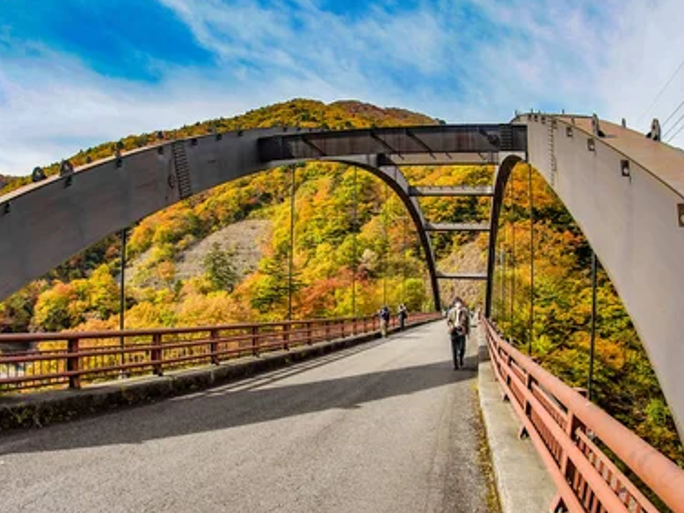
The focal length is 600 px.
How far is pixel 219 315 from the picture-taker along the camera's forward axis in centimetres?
5380

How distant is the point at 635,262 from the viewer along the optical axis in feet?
20.3

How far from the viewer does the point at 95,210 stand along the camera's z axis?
409 inches

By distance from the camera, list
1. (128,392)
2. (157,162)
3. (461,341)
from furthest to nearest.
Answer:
(461,341), (157,162), (128,392)

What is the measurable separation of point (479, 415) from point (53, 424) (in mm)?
6079

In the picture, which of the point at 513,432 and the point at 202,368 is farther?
the point at 202,368

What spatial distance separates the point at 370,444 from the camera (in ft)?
22.5

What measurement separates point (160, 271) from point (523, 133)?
230 feet

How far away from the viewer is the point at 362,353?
20649mm

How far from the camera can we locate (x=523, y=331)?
34.3 metres

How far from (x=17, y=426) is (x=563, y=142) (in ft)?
28.5

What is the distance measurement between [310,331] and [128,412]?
1339 centimetres

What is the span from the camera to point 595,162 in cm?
755

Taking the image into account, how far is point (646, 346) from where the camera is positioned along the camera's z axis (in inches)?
224

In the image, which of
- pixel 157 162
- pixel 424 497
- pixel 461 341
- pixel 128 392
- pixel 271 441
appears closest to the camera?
pixel 424 497

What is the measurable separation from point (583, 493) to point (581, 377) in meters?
28.1

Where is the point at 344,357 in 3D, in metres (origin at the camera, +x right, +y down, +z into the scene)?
(0.08, 3.25, 19.17)

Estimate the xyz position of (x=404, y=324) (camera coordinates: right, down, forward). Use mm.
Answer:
(4530, 4977, 43533)

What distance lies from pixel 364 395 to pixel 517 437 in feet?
14.4

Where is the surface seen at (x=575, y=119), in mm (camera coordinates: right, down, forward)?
(3623, -2119, 9528)

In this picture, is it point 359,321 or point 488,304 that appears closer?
point 359,321

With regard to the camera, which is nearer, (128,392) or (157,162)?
(128,392)

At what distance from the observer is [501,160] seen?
893 inches
